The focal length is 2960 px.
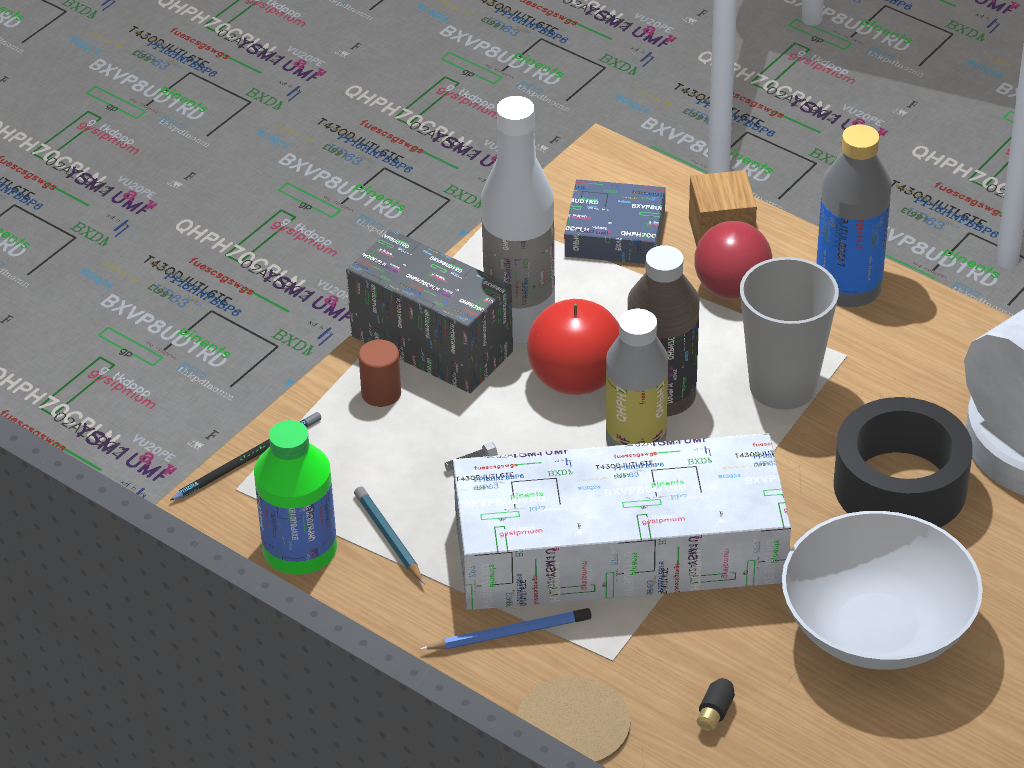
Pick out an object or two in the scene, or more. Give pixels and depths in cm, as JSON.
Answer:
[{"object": "plug", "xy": [715, 704], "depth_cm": 220.0}, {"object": "box", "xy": [614, 221], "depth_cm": 257.9}]

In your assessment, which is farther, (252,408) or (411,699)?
(252,408)

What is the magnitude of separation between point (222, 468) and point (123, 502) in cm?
61.3

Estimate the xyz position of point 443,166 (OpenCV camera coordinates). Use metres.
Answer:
(-0.088, -0.280, 3.818)

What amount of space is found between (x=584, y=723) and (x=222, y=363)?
1.438 m

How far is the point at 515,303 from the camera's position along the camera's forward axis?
2479 mm

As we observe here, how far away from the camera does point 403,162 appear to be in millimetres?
3825

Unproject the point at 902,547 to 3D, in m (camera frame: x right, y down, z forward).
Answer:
(0.304, 0.127, 2.302)

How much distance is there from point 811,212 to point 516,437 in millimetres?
1388

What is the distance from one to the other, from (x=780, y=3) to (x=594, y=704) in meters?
2.006

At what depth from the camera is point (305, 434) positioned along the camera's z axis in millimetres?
2258

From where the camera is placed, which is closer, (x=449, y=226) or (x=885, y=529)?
(x=885, y=529)

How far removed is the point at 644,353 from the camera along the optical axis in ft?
7.677

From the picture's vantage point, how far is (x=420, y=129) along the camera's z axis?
3.873m

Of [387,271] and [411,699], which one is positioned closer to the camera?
[411,699]

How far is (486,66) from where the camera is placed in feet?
13.010

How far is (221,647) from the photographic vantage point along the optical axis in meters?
1.795

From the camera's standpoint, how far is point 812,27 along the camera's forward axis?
4.014 metres
